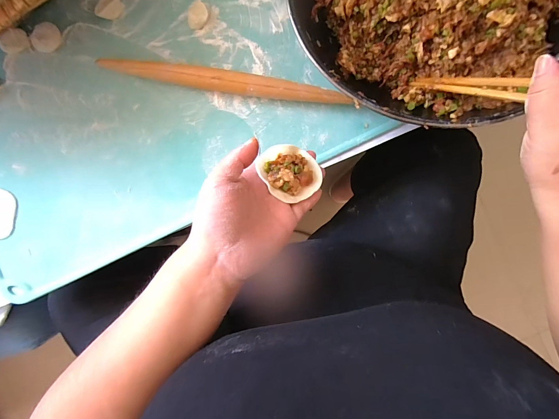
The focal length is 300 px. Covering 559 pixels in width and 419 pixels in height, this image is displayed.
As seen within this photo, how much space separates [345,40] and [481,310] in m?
0.44

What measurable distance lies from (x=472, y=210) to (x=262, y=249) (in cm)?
37.9

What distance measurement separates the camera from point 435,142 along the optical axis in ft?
1.49

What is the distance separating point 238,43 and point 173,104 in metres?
0.12

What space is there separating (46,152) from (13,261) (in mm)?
148

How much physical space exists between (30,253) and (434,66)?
1.795 ft

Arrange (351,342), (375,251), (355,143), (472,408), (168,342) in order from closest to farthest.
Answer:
(472,408), (351,342), (168,342), (375,251), (355,143)

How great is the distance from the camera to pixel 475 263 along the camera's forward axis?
0.48 metres

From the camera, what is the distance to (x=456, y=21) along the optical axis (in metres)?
0.31

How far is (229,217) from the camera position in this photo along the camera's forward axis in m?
0.23

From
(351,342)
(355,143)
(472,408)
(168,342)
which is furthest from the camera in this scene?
(355,143)

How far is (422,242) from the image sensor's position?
0.41m

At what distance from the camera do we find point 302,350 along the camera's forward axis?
0.19 metres

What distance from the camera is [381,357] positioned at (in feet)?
0.60

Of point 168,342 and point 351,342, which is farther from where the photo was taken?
point 168,342

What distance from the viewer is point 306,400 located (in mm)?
164

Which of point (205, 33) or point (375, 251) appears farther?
point (205, 33)

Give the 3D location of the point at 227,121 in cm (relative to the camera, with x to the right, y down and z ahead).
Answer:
(-6.8, -11.4, 39.1)

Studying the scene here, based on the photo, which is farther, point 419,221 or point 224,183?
point 419,221

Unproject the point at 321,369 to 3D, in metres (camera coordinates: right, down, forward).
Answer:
(0.025, 0.095, 0.179)

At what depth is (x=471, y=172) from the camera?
0.46 meters

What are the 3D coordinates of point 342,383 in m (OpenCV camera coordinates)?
(0.036, 0.099, 0.171)

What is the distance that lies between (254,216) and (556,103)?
0.25 meters
